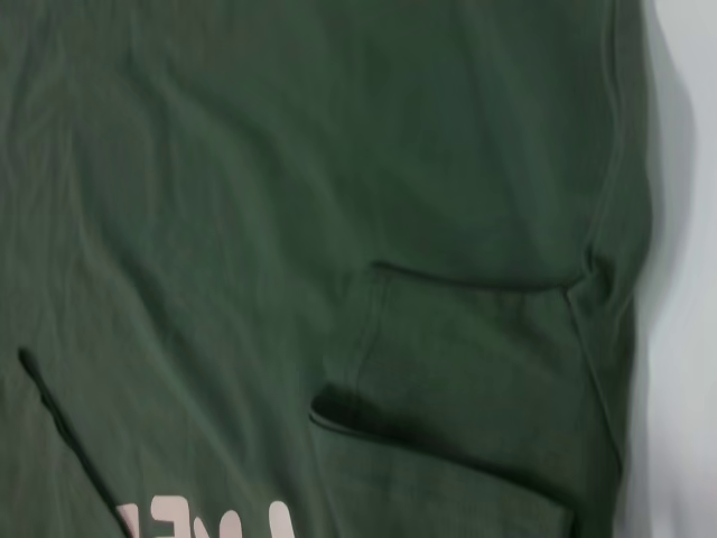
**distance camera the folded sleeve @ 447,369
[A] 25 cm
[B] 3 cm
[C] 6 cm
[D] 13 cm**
[A]

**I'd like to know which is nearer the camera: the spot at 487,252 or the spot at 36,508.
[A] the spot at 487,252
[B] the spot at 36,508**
[A]

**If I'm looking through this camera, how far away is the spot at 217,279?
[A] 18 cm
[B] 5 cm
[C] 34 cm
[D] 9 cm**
[C]

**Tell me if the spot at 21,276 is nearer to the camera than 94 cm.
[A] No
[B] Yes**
[B]

